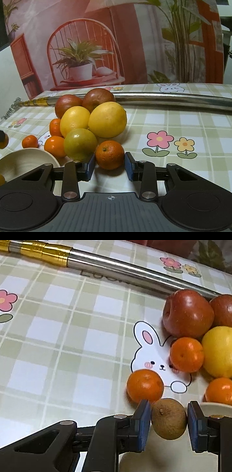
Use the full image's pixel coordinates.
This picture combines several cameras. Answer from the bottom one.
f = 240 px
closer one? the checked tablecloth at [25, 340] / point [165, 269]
the checked tablecloth at [25, 340]
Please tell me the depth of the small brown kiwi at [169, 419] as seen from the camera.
137 mm
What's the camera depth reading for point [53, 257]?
316 mm
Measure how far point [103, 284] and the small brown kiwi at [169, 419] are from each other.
235 mm
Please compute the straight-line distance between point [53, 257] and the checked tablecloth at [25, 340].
140 mm
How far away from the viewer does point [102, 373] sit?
242 mm
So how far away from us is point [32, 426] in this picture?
195 mm
